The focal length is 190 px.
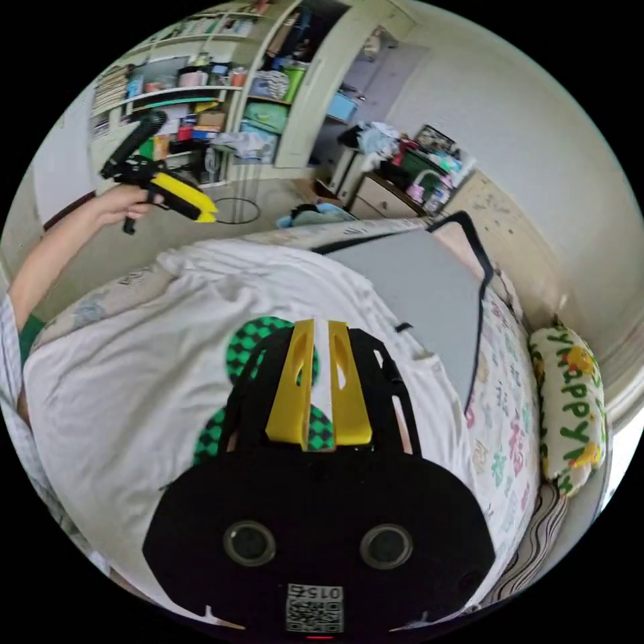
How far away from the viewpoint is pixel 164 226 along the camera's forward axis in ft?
3.144

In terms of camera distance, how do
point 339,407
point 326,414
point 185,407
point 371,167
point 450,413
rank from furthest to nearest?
point 371,167 → point 450,413 → point 326,414 → point 185,407 → point 339,407

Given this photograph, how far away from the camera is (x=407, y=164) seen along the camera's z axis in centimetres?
112.5

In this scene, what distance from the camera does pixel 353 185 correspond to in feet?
4.570

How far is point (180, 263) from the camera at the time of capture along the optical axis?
252mm

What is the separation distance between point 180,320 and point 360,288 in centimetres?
33.4

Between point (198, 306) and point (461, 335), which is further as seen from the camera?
point (461, 335)

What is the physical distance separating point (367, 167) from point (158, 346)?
6.055ft

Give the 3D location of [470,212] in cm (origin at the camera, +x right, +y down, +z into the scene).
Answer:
(129.0, -97.8, 116.4)

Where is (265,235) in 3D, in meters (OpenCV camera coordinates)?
(-0.137, -0.218, 0.422)

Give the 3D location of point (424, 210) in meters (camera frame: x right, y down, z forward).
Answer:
(0.770, -0.863, 1.151)

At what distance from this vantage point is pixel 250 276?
11.68 inches

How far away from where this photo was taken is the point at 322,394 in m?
0.240

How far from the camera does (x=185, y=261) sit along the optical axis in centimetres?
25.8

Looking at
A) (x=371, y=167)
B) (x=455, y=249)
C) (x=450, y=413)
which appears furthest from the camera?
(x=371, y=167)

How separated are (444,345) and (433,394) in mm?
156

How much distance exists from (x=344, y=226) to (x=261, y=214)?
41.71 inches

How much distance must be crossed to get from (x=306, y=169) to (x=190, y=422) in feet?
8.222

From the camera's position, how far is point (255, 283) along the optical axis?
0.292m

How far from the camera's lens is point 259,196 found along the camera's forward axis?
1.428m

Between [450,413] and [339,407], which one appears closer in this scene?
[339,407]

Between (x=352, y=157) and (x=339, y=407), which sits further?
(x=352, y=157)

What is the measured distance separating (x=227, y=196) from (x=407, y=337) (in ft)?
5.749
